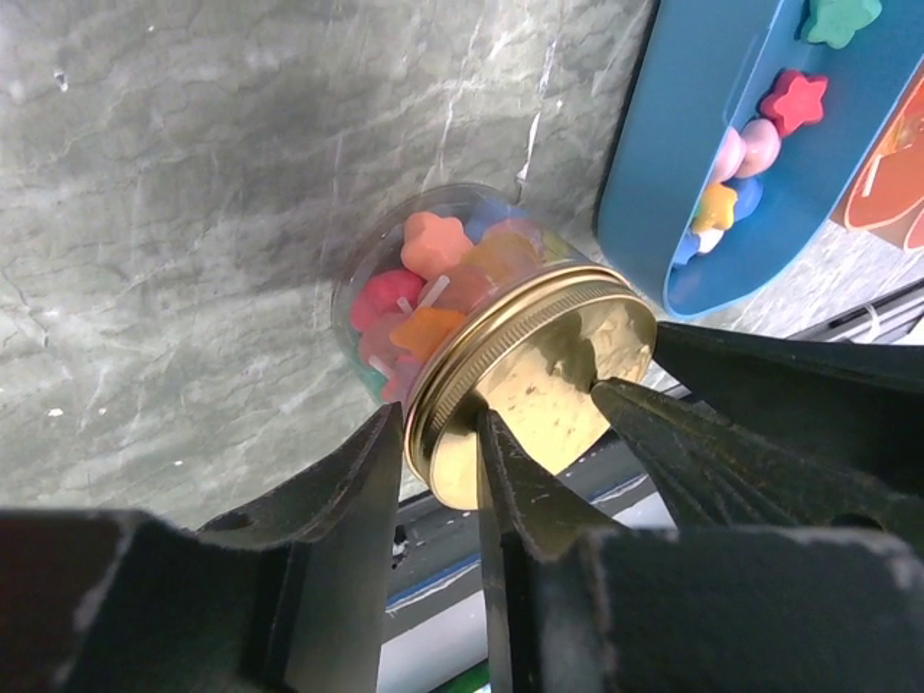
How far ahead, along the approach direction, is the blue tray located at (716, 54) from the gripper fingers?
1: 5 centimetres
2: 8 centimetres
2
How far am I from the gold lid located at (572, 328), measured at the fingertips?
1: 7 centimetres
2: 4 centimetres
2
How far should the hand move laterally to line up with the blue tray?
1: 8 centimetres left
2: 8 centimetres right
2
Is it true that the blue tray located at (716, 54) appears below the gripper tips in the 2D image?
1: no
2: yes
1
